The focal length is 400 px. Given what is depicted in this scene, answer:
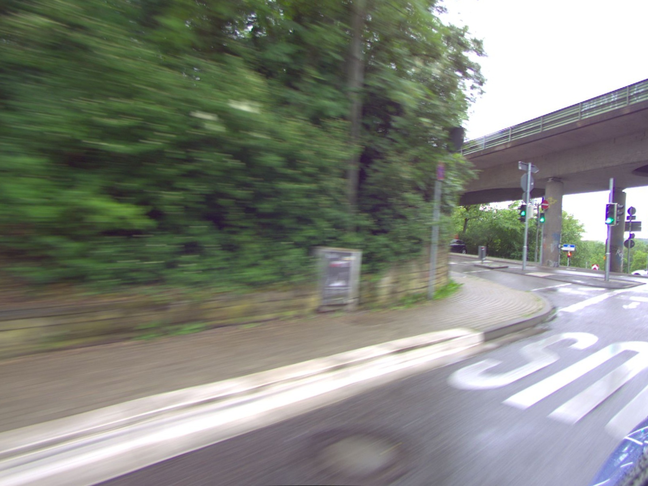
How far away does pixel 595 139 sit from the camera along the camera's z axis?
23.2 metres

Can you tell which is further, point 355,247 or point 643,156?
point 643,156

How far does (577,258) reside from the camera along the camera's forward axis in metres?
56.9

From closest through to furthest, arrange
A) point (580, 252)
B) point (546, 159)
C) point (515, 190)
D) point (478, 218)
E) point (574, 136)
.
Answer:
point (574, 136) → point (546, 159) → point (515, 190) → point (478, 218) → point (580, 252)

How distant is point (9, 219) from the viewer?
5251mm

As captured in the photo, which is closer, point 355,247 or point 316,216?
point 316,216

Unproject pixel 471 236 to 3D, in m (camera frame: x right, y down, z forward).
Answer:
(18.04, -0.79, 49.79)

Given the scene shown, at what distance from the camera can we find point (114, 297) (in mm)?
4691

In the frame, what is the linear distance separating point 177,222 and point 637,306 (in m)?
10.6

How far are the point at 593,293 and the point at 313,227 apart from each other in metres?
10.3

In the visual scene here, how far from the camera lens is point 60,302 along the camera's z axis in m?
4.32

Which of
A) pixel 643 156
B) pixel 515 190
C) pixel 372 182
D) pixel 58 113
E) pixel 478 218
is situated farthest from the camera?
pixel 478 218

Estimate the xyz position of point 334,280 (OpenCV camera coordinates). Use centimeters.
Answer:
(17, 61, 687)

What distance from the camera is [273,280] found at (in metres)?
6.24

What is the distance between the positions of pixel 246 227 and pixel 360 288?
8.09 ft

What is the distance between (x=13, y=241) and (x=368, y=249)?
5.61 m

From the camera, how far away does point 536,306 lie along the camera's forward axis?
28.4 ft

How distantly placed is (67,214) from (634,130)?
25778 mm

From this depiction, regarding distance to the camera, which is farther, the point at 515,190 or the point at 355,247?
the point at 515,190

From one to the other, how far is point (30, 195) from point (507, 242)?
45.1 m

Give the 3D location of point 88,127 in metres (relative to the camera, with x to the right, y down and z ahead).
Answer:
(-2.69, -1.27, 4.51)

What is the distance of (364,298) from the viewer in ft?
24.2

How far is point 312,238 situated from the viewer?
681 cm
